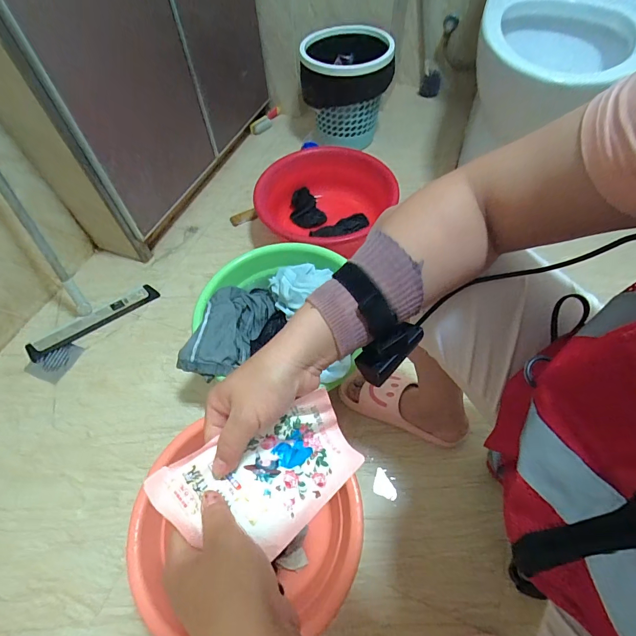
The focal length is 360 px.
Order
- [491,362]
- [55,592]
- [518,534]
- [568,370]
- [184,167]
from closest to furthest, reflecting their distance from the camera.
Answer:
[568,370]
[518,534]
[491,362]
[55,592]
[184,167]

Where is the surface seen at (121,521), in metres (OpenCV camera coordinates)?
(-0.352, 0.366, 0.645)

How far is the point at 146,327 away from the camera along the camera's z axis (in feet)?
2.83

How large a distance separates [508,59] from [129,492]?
123.0 centimetres

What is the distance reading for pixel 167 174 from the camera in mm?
957

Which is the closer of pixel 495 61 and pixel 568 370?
pixel 568 370

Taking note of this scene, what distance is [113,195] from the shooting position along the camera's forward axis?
0.81m

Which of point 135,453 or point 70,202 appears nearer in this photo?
point 135,453

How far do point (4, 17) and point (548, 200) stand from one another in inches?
31.08

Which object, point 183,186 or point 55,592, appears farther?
point 183,186

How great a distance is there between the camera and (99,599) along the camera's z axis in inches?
23.05

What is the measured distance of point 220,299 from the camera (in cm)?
70.4

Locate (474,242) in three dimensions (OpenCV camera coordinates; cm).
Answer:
(13.4, -6.5, 30.9)

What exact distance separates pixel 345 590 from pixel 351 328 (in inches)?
16.20

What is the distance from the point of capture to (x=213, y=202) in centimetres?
106.2

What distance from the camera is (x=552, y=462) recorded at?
0.28 metres

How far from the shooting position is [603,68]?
0.71 meters

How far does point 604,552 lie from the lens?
259 millimetres

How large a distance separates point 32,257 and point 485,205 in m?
0.98

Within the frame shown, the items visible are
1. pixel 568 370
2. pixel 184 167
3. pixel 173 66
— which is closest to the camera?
pixel 568 370

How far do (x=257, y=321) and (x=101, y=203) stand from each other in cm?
47.0

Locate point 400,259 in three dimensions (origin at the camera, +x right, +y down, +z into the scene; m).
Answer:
(0.070, -0.049, 0.303)

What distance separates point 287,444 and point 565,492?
0.745ft
